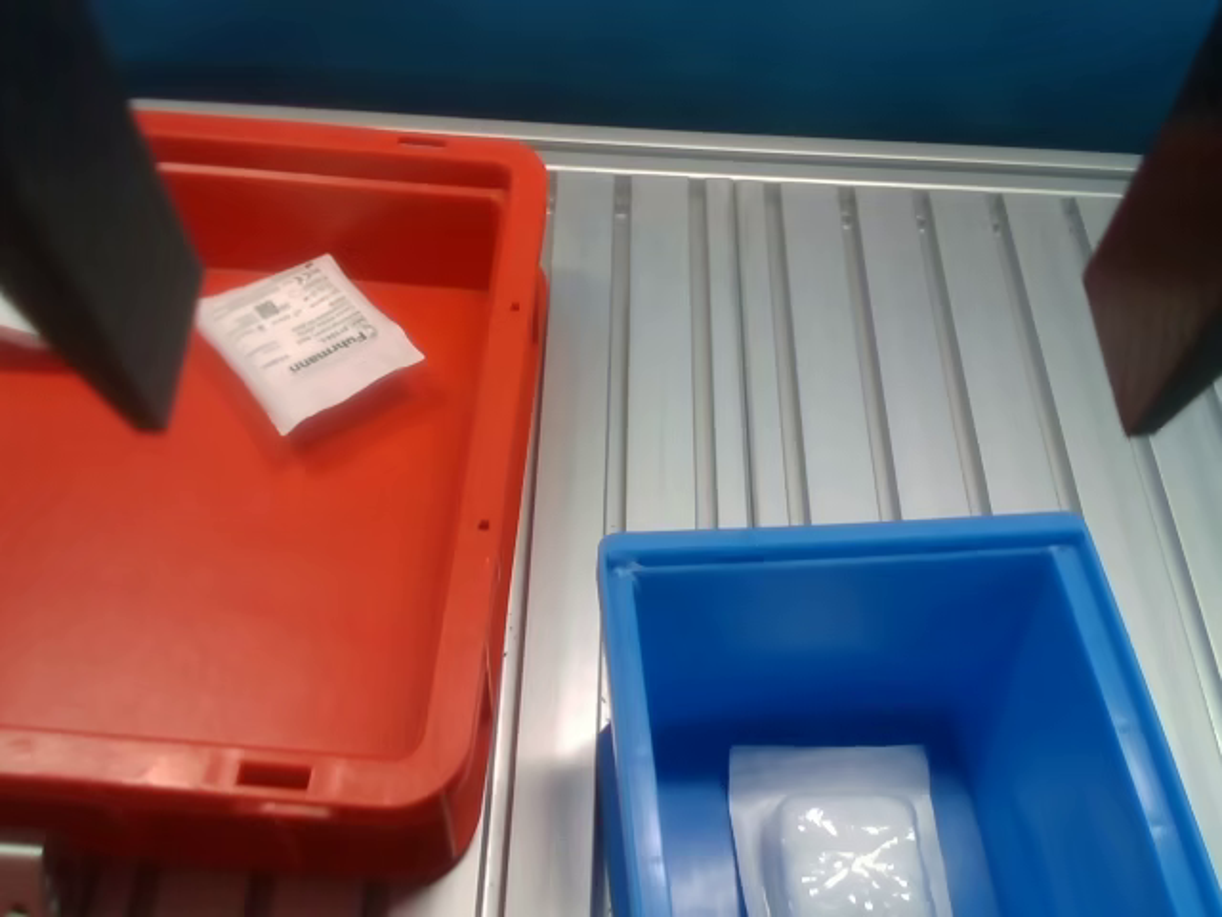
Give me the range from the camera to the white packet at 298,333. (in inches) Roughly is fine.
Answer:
The camera is 20 in from the white packet at 298,333.
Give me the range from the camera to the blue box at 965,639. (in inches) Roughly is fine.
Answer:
The camera is 16 in from the blue box at 965,639.
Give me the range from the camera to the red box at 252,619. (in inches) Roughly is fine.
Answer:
The camera is 18 in from the red box at 252,619.
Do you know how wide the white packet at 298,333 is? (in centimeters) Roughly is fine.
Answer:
Close to 7 cm.
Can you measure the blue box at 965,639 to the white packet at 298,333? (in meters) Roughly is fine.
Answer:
They're about 0.30 m apart.
